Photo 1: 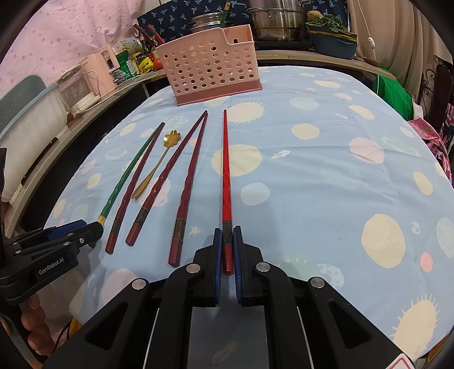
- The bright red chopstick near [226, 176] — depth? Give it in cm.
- 16.3 cm.
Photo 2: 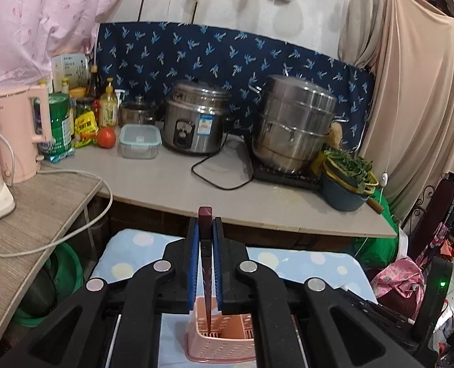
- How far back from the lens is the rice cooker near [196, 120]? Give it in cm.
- 72.8 cm.
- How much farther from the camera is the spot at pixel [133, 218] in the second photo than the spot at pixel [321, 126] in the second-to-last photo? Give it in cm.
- 51.5 cm.
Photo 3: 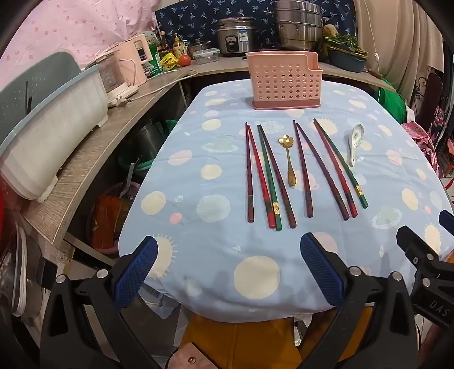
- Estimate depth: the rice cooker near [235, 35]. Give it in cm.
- 69.6 cm.
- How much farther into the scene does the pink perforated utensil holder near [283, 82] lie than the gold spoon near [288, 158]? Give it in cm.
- 6.2 cm.
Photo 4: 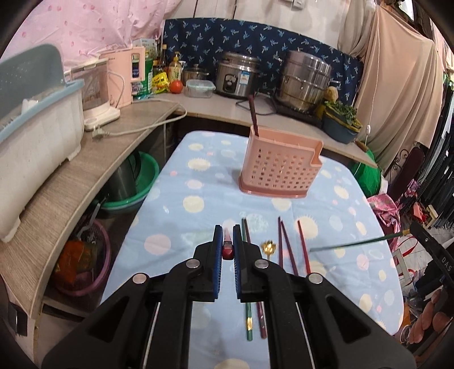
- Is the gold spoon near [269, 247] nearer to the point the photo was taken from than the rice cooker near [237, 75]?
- Yes.
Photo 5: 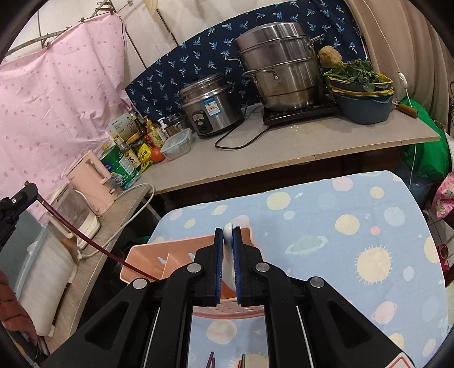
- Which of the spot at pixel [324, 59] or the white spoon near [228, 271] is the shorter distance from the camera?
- The white spoon near [228, 271].
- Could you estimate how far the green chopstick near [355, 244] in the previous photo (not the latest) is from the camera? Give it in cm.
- 33.0 cm.
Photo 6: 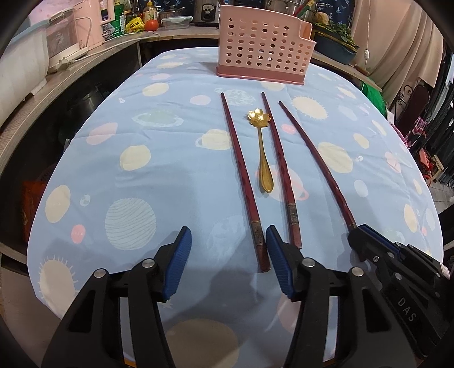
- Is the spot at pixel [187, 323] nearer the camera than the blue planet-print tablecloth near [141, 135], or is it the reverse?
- The spot at pixel [187, 323].
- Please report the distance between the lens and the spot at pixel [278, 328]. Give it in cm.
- 8.8 cm.
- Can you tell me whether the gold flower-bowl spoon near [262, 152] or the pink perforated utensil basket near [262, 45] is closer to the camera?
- The gold flower-bowl spoon.
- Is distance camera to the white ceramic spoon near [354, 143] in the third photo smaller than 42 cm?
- Yes.
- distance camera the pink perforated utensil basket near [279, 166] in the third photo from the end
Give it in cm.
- 36.1 cm.
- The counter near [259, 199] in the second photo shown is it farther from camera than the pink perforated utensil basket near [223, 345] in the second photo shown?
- Yes.
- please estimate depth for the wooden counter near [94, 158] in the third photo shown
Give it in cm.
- 27.6 cm.
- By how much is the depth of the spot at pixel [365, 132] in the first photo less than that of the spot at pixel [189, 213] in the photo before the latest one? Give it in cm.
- 31.5 cm.
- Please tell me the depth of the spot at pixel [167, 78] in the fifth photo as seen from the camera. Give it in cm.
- 84.5 cm.
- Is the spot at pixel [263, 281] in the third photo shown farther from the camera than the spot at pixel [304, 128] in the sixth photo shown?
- No.
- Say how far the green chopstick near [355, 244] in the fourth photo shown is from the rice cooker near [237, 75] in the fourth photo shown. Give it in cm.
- 88.5 cm.
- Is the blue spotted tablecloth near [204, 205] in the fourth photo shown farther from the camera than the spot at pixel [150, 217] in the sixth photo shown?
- Yes.
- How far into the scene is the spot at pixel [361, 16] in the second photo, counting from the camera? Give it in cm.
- 73.2 cm.
